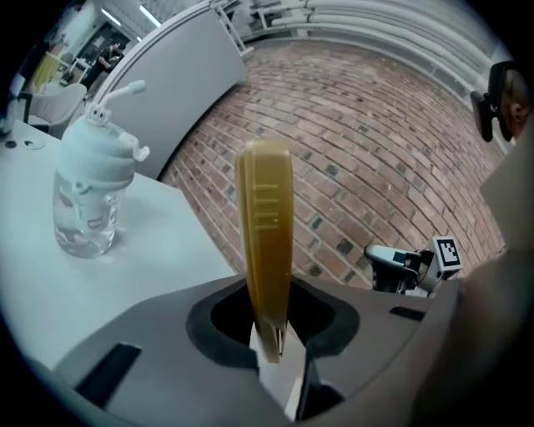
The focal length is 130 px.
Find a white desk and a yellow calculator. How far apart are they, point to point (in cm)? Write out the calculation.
White desk: at (159, 250), depth: about 17.8 cm
Yellow calculator: at (265, 224), depth: about 6.7 cm
Offset in the image plane: about 20.0 cm
Depth offset = 17.8 - 6.7 = 11.1 cm
Total distance = sqrt(offset in the image plane^2 + depth offset^2) = sqrt(20.0^2 + 11.1^2) = 22.9 cm
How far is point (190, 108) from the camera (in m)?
0.533
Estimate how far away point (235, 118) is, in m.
0.592
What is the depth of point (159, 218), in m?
0.237
